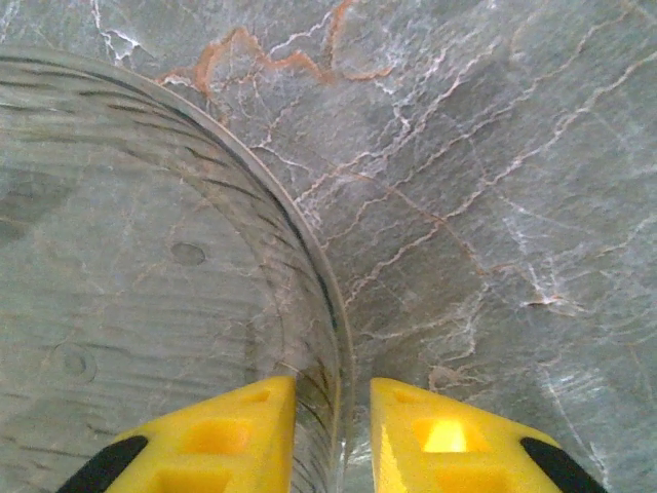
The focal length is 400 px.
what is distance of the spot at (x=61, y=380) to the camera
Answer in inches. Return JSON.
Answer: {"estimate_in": 4.5}
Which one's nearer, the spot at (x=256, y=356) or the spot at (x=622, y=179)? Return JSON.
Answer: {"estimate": "spot at (x=622, y=179)"}
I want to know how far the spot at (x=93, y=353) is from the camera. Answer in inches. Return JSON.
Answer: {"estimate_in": 4.3}
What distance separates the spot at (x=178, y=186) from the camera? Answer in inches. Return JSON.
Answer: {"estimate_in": 3.6}
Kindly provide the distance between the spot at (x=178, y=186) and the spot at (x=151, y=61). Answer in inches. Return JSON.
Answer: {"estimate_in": 1.1}
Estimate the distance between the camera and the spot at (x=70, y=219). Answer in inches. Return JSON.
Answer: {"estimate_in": 3.9}
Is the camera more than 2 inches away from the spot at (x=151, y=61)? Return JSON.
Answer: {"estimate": true}
